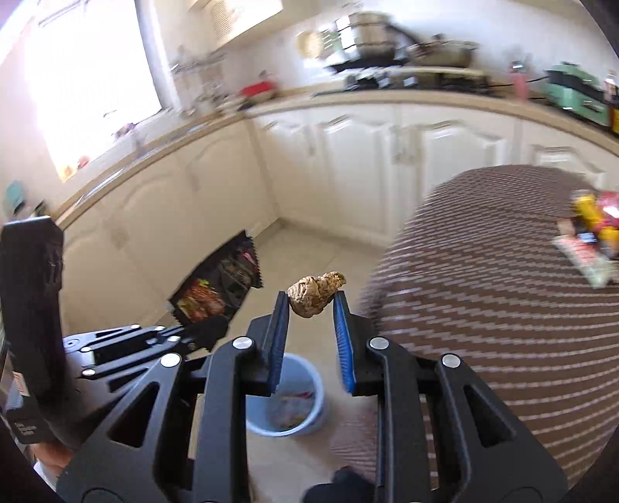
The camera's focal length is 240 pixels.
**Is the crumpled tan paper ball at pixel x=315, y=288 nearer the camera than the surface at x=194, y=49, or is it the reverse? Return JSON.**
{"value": "crumpled tan paper ball at pixel x=315, y=288"}

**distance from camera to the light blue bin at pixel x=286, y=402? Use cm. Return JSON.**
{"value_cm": 67.0}

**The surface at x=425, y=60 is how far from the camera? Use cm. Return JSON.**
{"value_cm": 60.6}

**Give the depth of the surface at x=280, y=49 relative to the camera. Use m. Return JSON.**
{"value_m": 1.303}

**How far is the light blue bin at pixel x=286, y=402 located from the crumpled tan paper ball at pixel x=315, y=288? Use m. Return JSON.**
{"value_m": 0.769}

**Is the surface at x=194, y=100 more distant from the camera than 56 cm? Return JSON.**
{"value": true}

